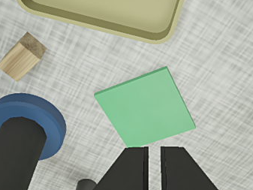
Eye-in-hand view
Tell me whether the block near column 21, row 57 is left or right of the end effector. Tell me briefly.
Left.
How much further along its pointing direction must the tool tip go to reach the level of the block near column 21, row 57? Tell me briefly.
Around 234 mm forward.
